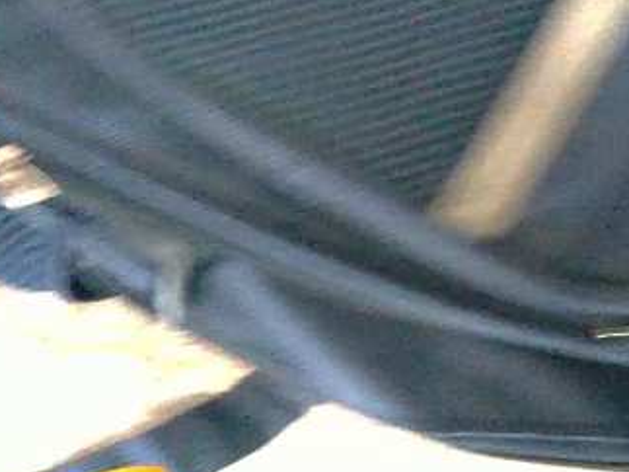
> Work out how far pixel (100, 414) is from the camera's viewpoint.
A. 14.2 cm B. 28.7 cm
B.
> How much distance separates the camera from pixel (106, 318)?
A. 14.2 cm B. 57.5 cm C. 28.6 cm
C.
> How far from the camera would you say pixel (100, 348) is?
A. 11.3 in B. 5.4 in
A.
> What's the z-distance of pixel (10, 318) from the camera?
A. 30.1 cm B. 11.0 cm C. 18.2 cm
A.
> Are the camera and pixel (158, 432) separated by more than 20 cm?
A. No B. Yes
B.
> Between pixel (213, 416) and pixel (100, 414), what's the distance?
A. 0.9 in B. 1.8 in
B.
